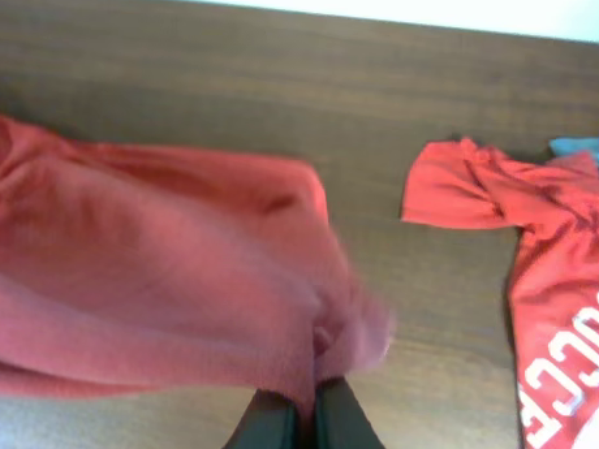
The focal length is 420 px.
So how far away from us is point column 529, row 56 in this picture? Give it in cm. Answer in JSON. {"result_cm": 53.9}
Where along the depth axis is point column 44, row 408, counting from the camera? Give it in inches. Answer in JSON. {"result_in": 17.6}
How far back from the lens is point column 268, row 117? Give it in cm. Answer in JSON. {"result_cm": 53.7}
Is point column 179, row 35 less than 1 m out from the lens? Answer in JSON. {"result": true}
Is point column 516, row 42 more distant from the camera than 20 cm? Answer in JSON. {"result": true}
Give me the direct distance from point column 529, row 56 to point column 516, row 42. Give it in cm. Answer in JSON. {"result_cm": 2.7}
